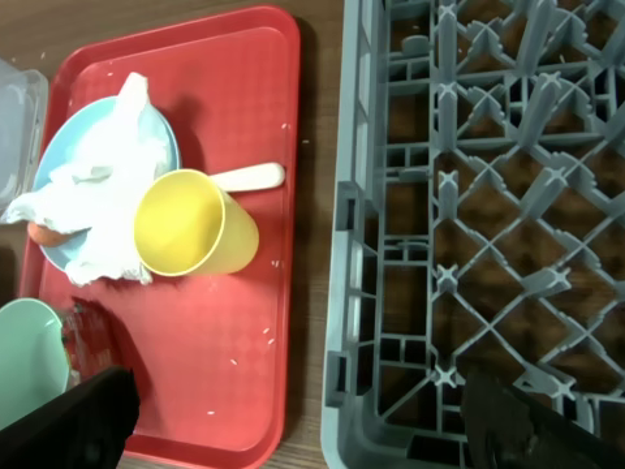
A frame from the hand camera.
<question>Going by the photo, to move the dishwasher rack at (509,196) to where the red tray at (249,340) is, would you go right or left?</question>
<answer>Left</answer>
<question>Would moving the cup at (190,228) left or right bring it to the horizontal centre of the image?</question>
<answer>Right</answer>
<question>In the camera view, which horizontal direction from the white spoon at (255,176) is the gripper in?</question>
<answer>Right</answer>
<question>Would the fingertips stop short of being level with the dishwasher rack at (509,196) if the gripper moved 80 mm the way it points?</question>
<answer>Yes</answer>
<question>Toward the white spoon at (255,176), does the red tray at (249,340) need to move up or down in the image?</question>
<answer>Up</answer>
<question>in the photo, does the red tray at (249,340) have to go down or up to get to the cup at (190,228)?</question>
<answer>Up</answer>
